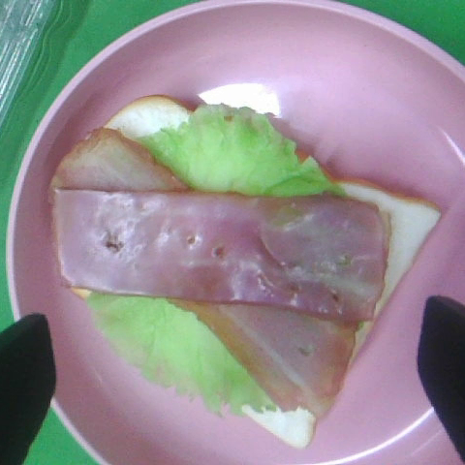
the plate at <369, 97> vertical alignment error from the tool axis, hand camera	4.8 cm up
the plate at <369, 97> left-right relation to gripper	Right
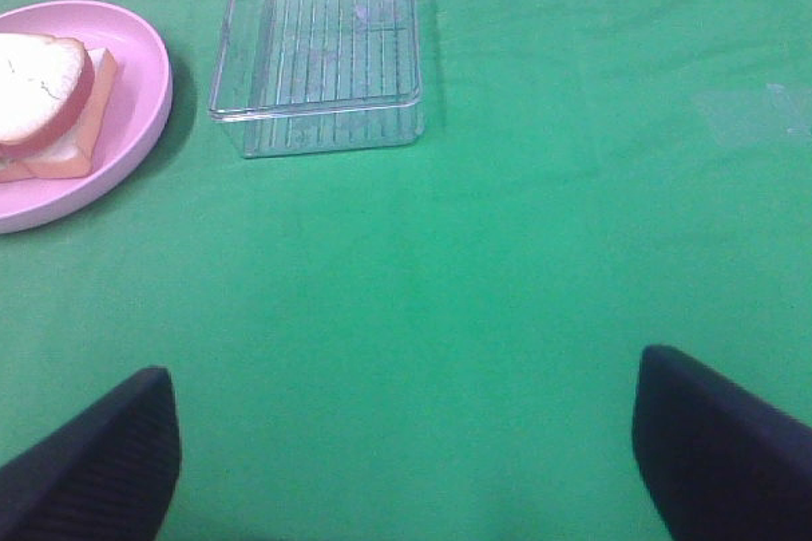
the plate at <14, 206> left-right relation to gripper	Left
